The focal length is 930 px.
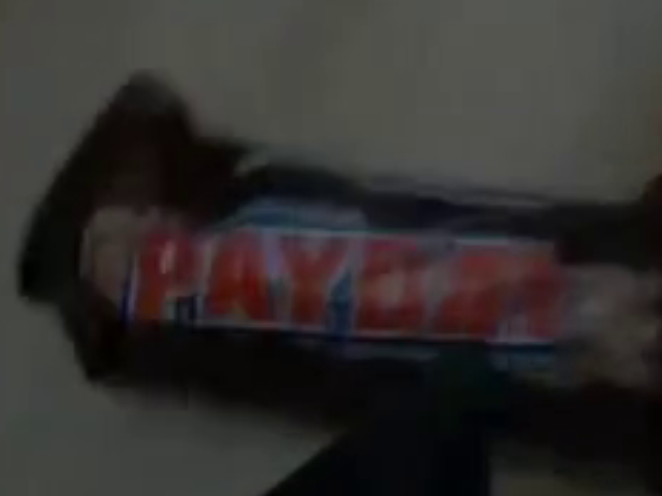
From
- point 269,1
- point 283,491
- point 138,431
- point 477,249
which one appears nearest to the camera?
point 283,491

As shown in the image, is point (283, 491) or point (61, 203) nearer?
point (283, 491)

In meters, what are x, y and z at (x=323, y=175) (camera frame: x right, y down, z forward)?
(-0.001, -0.010, 0.126)

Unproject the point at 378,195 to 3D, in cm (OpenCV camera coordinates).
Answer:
(0.6, -0.7, 12.0)

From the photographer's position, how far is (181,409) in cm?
13.6

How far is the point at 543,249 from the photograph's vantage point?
0.111 meters

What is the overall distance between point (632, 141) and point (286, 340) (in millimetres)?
63

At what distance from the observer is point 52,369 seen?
14.1cm

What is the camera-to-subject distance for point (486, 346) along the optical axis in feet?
0.356

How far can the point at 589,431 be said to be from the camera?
0.351ft

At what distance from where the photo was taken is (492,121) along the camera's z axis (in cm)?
14.4

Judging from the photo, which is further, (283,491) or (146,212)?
(146,212)

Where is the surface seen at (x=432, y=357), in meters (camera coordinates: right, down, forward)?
(0.012, 0.013, 0.111)

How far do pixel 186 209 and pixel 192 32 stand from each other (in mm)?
44

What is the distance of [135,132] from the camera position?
0.137m

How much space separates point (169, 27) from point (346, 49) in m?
0.029

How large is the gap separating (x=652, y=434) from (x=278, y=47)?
86 mm

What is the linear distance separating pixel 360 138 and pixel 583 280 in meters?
0.050

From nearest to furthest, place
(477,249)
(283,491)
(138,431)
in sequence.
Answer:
1. (283,491)
2. (477,249)
3. (138,431)

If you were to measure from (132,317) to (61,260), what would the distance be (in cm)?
1.4

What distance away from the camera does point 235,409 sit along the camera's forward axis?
0.439 ft

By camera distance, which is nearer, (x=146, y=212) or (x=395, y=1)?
(x=146, y=212)

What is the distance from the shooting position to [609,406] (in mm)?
106
